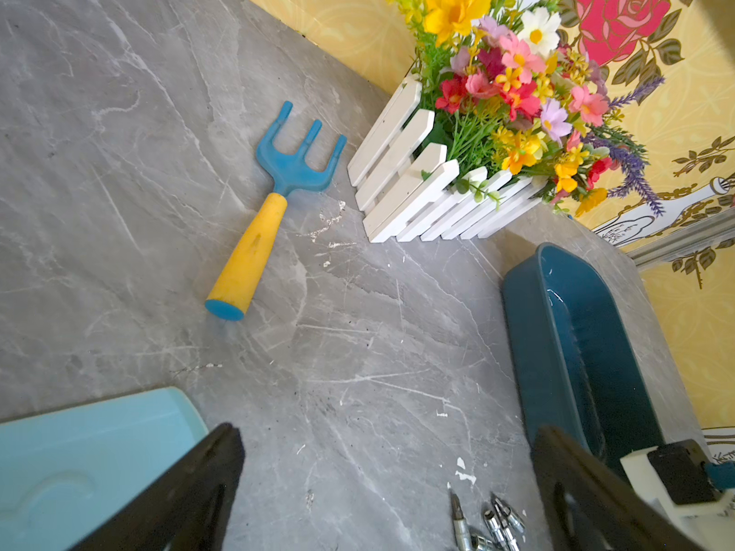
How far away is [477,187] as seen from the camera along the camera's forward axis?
0.789ft

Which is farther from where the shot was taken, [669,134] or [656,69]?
[669,134]

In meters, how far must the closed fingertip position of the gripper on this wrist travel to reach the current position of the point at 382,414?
0.165

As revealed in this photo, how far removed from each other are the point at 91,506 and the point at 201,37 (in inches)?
14.01

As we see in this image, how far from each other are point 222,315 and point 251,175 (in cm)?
12.4

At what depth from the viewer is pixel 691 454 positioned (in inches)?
8.42

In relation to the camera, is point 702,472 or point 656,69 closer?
point 702,472

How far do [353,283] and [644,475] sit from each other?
26.6 cm

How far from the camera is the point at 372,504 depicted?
222mm

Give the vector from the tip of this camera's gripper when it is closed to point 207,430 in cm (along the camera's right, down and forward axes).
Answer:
(-9.4, 3.3, 8.3)

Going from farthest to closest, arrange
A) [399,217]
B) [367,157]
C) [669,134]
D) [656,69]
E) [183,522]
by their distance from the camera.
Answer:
[669,134], [656,69], [367,157], [399,217], [183,522]

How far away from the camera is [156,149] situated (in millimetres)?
241

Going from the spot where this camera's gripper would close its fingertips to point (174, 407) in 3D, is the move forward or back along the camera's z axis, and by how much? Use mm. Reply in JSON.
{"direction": "forward", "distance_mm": 89}

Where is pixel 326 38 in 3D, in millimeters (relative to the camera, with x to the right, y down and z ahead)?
(-54, -303, 416)

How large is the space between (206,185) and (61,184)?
82mm

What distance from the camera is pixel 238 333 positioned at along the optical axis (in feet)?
0.725

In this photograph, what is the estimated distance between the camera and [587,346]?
409mm

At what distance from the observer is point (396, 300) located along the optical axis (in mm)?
302

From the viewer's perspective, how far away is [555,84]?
0.753 ft

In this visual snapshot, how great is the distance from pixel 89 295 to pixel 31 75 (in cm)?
15.5

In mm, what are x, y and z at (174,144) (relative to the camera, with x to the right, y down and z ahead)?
(-152, -98, 250)

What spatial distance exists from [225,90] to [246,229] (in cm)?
15.0

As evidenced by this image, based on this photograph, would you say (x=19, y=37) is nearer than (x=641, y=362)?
Yes

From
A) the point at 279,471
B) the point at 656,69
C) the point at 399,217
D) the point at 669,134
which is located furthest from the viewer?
the point at 669,134

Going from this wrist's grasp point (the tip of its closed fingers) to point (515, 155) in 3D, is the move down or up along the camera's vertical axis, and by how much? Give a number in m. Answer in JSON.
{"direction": "up", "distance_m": 0.128}

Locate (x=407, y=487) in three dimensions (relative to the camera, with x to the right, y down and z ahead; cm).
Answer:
(3.1, 15.2, 23.8)

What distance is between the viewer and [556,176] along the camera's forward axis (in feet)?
0.854
